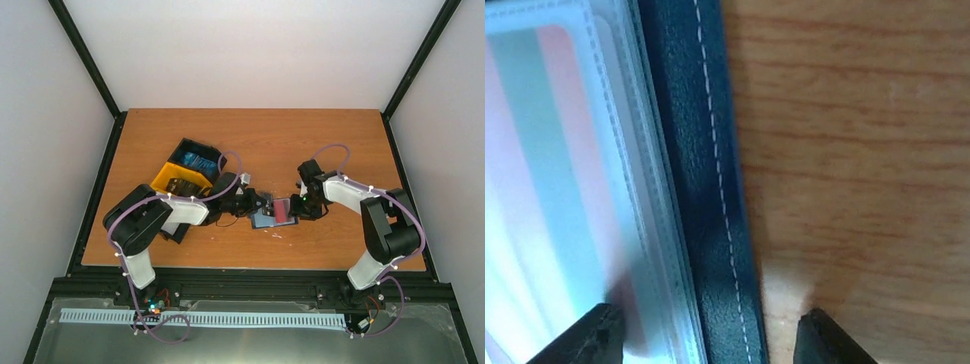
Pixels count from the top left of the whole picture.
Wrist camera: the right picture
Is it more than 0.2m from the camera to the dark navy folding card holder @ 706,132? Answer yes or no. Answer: No.
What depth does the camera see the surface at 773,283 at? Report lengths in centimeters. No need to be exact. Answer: Roughly 9cm.
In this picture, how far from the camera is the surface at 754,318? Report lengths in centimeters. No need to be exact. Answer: Roughly 10cm.
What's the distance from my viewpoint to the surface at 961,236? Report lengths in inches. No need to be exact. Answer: Roughly 3in.
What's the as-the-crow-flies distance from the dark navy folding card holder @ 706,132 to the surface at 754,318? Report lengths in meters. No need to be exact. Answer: Roughly 0.04m.
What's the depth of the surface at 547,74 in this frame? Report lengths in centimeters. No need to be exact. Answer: Roughly 8cm.
